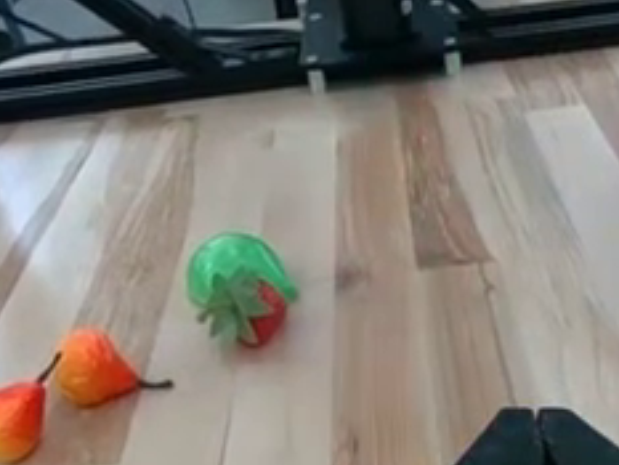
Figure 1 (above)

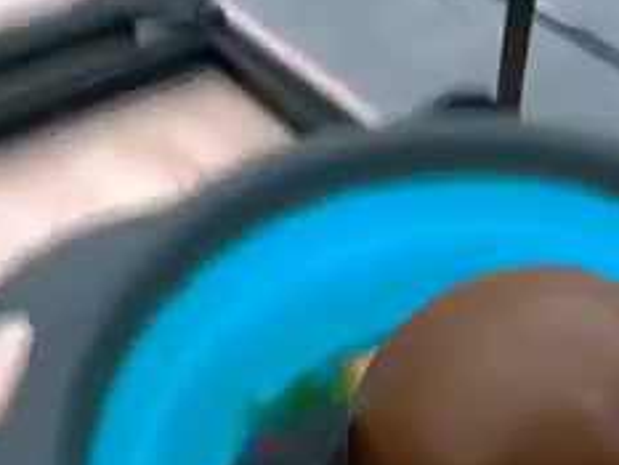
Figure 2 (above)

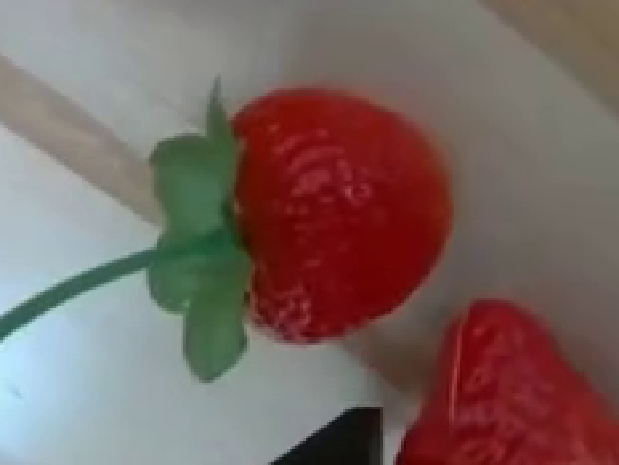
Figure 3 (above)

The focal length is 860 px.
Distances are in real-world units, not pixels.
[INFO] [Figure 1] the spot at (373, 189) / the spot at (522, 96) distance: 16.0 cm
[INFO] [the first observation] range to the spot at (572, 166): 52.1 cm
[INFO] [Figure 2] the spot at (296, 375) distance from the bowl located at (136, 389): 5.2 cm
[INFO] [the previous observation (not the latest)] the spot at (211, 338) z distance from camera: 22.9 cm
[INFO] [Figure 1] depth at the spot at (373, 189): 53.7 cm
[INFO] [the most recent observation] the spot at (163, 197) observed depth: 8.8 cm
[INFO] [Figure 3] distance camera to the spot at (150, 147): 10.3 cm
